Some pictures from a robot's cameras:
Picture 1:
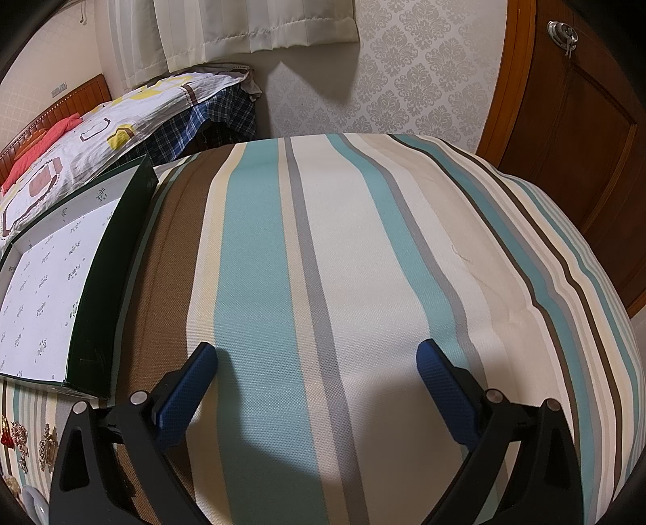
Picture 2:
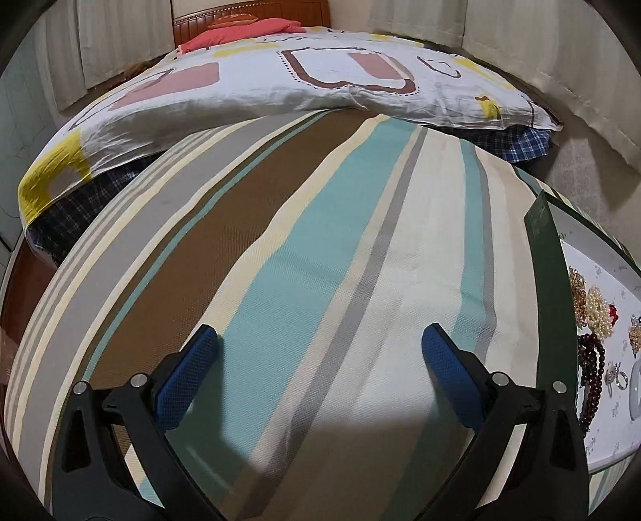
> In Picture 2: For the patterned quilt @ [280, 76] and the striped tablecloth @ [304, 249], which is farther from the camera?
When the patterned quilt @ [280, 76] and the striped tablecloth @ [304, 249] are compared by camera distance, the farther is the patterned quilt.
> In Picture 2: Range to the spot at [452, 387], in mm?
Measured from the camera, the spot at [452, 387] is 77 millimetres away.
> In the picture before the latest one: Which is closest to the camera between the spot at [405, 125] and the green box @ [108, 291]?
Comparing the spot at [405, 125] with the green box @ [108, 291], the nearer to the camera is the green box @ [108, 291].
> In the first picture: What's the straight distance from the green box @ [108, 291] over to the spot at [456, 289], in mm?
The distance of the green box @ [108, 291] from the spot at [456, 289] is about 214 millimetres.
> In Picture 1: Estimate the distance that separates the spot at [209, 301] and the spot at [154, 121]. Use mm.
The spot at [209, 301] and the spot at [154, 121] sit about 677 millimetres from each other.
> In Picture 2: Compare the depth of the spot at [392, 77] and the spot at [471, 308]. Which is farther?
Between the spot at [392, 77] and the spot at [471, 308], the one lying at greater depth is the spot at [392, 77].
